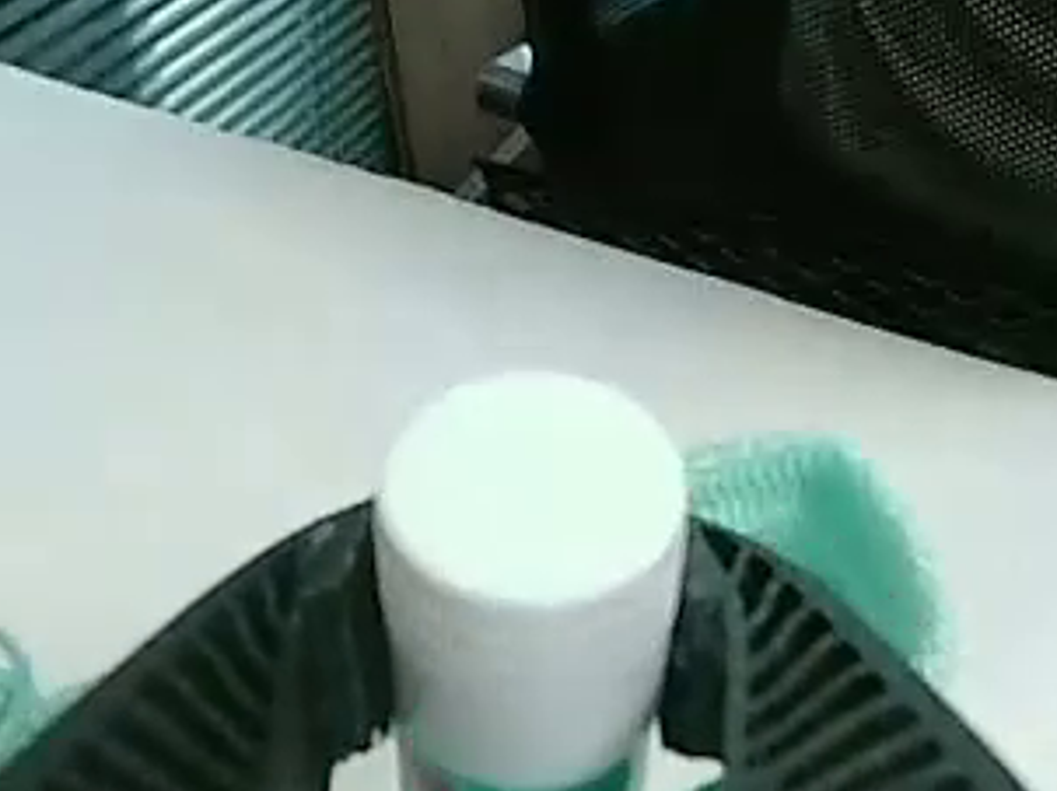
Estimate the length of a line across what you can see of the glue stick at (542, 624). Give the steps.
Actual span ~ 2.2 cm
Endpoints: (391, 640), (673, 612)
Span in pixels = sqrt((673 - 391)**2 + (640 - 612)**2) = 283 px
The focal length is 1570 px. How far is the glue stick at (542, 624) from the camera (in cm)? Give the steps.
Distance = focal length * actual span / span in pixels = 1570 * 2.2 / 283 = 12.2 cm
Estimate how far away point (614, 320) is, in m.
0.500
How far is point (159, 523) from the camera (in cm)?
42.2
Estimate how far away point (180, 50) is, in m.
1.090
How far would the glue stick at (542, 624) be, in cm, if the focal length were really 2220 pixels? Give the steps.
Distance = focal length * actual span / span in pixels = 2220 * 2.2 / 283 = 17.3 cm
